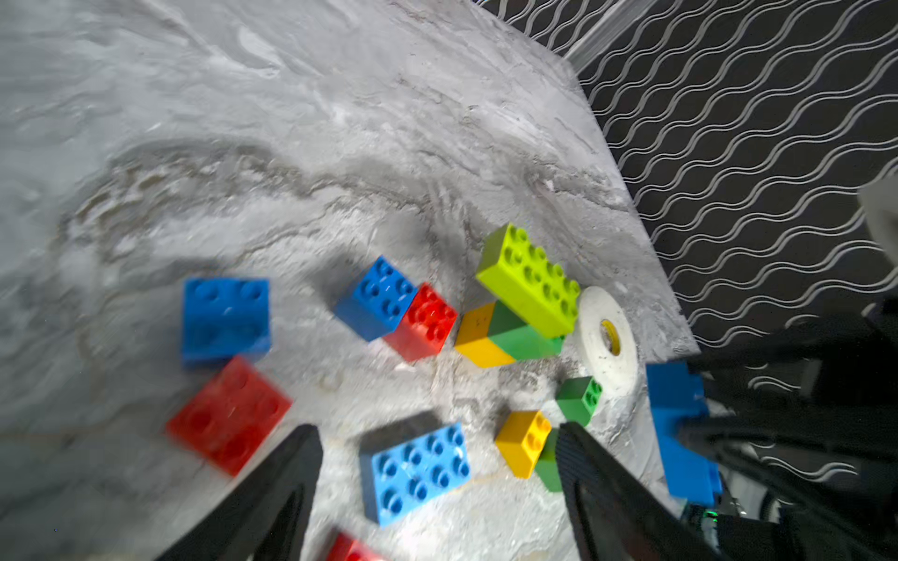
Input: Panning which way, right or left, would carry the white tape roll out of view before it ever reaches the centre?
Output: left
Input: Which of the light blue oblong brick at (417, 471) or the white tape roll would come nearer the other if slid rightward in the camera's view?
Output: the light blue oblong brick
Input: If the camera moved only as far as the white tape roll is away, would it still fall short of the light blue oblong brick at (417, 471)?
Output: no
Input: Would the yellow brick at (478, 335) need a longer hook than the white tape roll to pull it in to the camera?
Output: no
